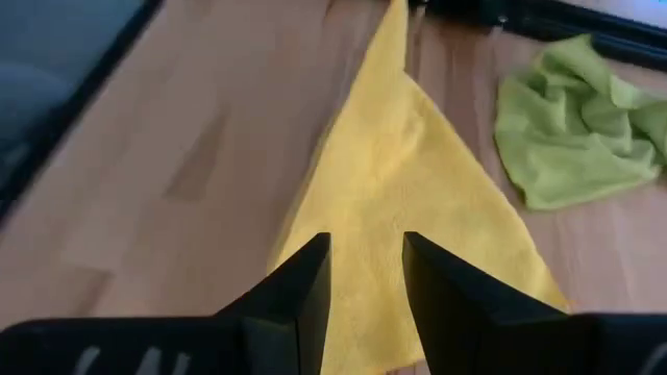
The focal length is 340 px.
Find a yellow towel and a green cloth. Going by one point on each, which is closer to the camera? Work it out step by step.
Yellow towel: pixel (399, 181), depth ≈ 29.7 cm
Green cloth: pixel (582, 124), depth ≈ 36.3 cm
Depths: 29.7 < 36.3
Answer: yellow towel
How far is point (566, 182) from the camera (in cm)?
33.2
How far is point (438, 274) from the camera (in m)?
0.08
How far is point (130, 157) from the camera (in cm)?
27.0
